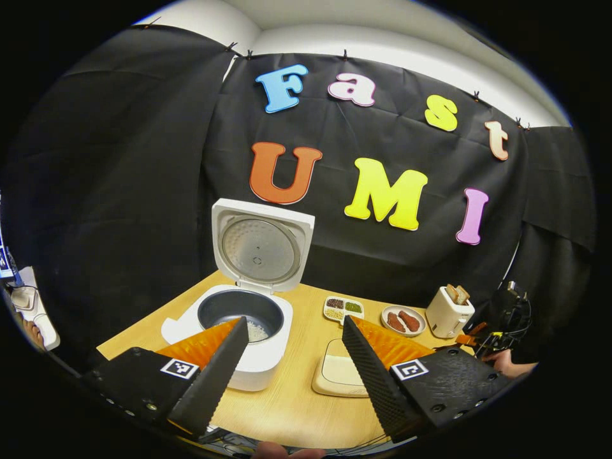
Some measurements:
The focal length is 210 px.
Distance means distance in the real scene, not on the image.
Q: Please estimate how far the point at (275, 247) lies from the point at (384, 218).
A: 53.7cm.
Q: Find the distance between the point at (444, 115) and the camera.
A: 63.6cm.
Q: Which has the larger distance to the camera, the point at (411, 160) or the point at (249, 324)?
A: The point at (411, 160).
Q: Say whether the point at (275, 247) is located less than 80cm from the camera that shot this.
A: Yes.
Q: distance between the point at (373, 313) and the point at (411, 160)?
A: 70.8cm.
